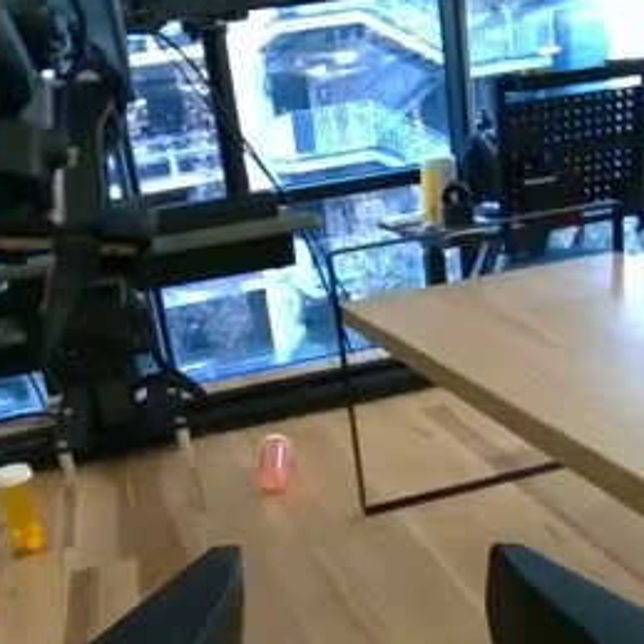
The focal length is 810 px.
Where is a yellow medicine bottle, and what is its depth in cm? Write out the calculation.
Pixel: (13, 478)
Edge pixels: (8, 466), (37, 551)
Apparent span = √((37 − 8)² + (551 − 466)²) = 90 px
Physical span ≈ 6.4 cm
Depth = focal length × physical span ÷ apparent span = 810 × 6.4 ÷ 90 = 57.6 cm
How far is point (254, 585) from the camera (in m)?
0.493
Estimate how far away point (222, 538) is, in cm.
55.8
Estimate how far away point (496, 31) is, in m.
3.443
